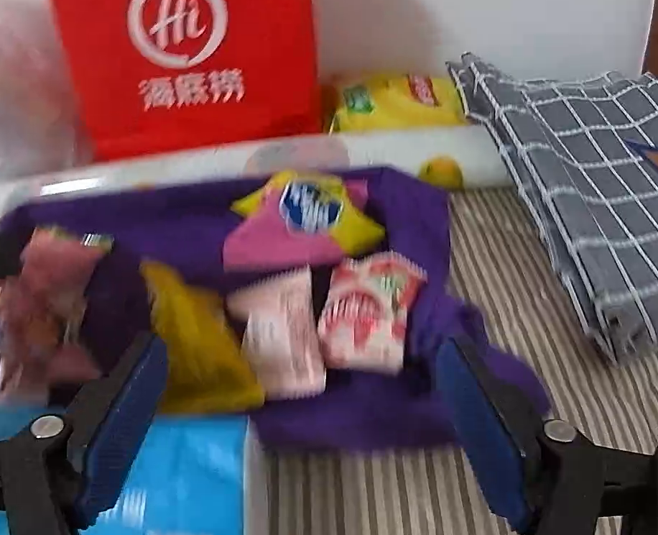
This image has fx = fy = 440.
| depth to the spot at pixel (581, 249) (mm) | 255 |
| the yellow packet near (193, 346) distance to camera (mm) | 212 |
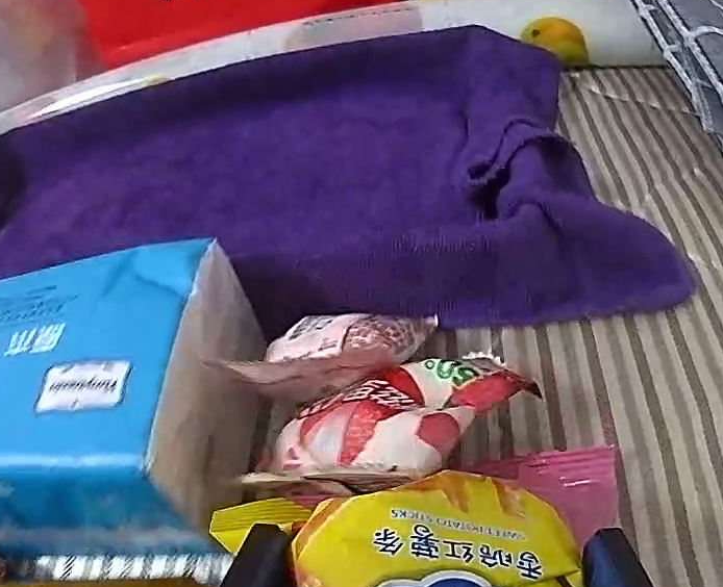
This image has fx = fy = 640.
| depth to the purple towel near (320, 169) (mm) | 316 |
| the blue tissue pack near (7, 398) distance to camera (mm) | 157 |
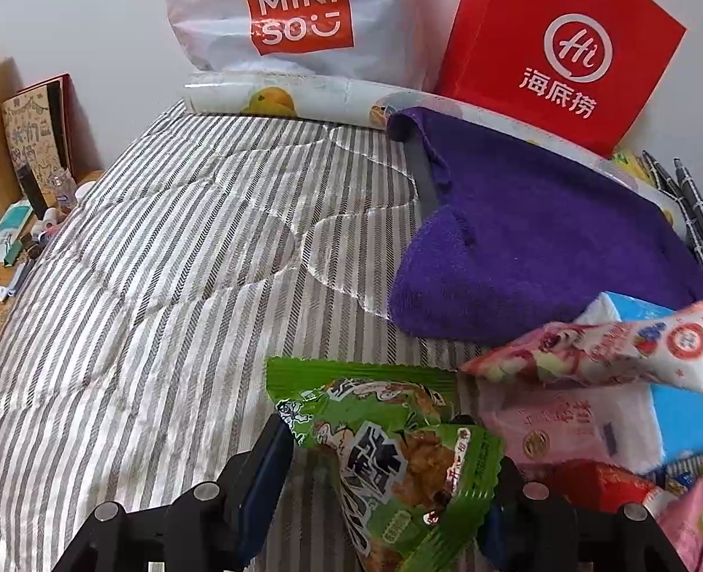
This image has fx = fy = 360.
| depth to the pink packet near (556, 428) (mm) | 118 |
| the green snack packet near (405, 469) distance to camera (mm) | 75 |
